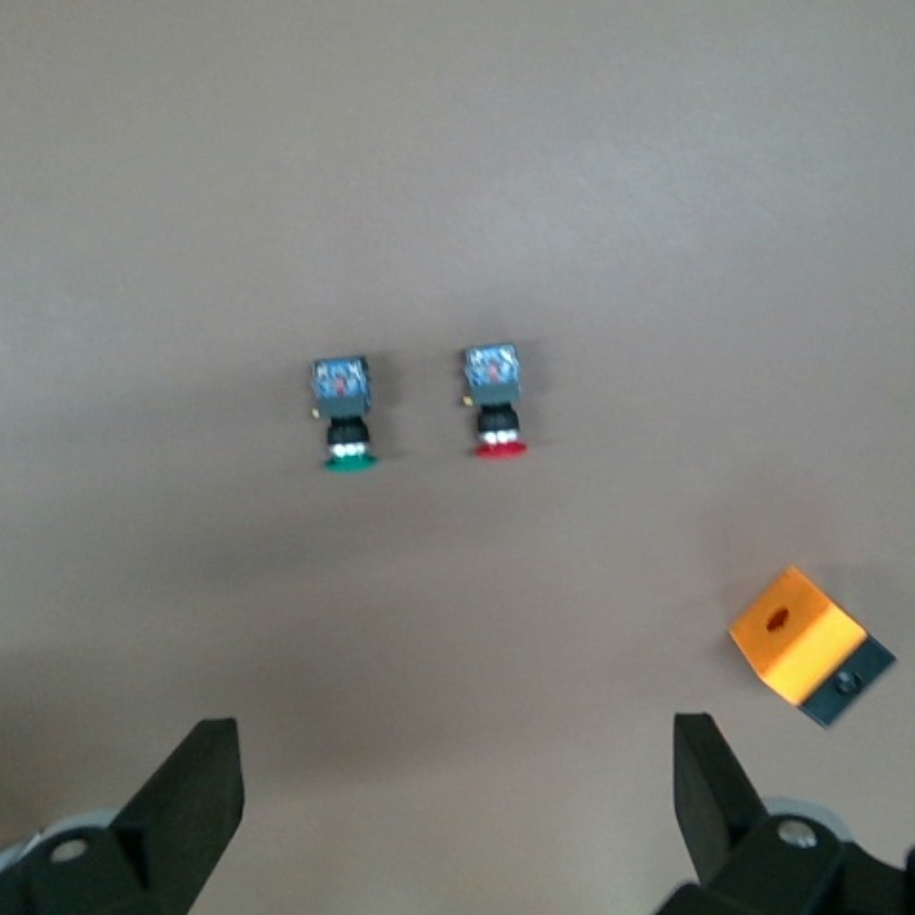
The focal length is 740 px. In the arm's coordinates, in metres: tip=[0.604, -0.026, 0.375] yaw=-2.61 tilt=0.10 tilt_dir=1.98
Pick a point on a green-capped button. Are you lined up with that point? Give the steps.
Green-capped button: at (344, 406)
Where the gripper would land: (490, 436)
Gap right in the image ≈ -0.099 m
Gap up in the image ≈ 0.021 m
Image right, in the arm's axes = (cos(yaw), sin(yaw)) = (cos(-2.61), sin(-2.61)) = (-0.862, -0.507)
Image up, in the arm's axes = (-sin(yaw), cos(yaw)) = (0.507, -0.862)
Move = gap right · image right + gap up · image up = -0.099 · (-0.862, -0.507) + 0.021 · (0.507, -0.862) = (0.096, 0.032) m
New position = tip + move = (0.604, -0.026) + (0.096, 0.032) = (0.700, 0.006) m
Length of the move = √(0.096² + 0.032²) = 0.101 m
Lined up (within 0.02 m)? 0.101 ≥ 0.02, so no
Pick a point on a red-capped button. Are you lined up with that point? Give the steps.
Red-capped button: at (496, 395)
Where the gripper would land: (490, 436)
Gap right in the image ≈ 0.005 m
Gap up in the image ≈ 0.027 m
Image right, in the arm's axes = (cos(yaw), sin(yaw)) = (cos(-2.61), sin(-2.61)) = (-0.862, -0.507)
Image up, in the arm's axes = (-sin(yaw), cos(yaw)) = (0.507, -0.862)
Move = gap right · image right + gap up · image up = 0.005 · (-0.862, -0.507) + 0.027 · (0.507, -0.862) = (0.009, -0.026) m
New position = tip + move = (0.604, -0.026) + (0.009, -0.026) = (0.613, -0.052) m
Length of the move = √(0.009² + (-0.026)²) = 0.028 m
Lined up (within 0.02 m)? 0.028 ≥ 0.02, so no
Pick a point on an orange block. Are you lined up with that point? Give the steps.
Orange block: at (807, 645)
Where the gripper would land: (490, 436)
Gap right in the image ≈ 0.213 m
Gap up in the image ≈ -0.138 m
Image right, in the arm's axes = (cos(yaw), sin(yaw)) = (cos(-2.61), sin(-2.61)) = (-0.862, -0.507)
Image up, in the arm's axes = (-sin(yaw), cos(yaw)) = (0.507, -0.862)
Move = gap right · image right + gap up · image up = 0.213 · (-0.862, -0.507) + (-0.138) · (0.507, -0.862) = (-0.254, 0.011) m
New position = tip + move = (0.604, -0.026) + (-0.254, 0.011) = (0.350, -0.015) m
Length of the move = √((-0.254)² + 0.011²) = 0.254 m
Lined up (within 0.02 m)? 0.254 ≥ 0.02, so no
